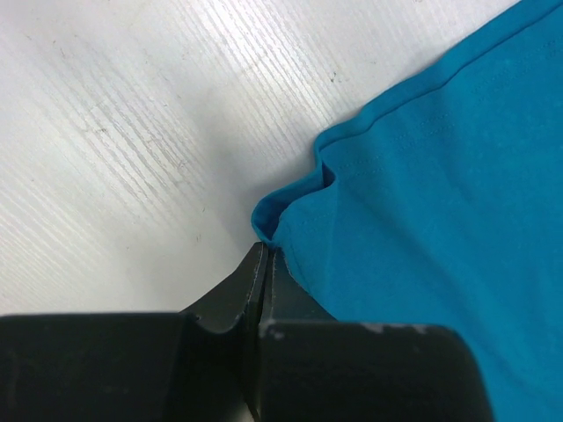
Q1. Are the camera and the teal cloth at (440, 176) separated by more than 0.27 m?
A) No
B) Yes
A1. A

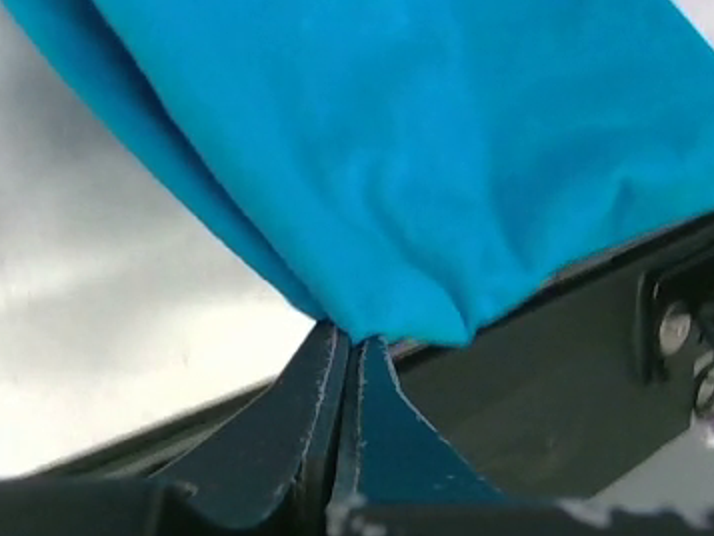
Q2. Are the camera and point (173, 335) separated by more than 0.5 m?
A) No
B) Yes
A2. A

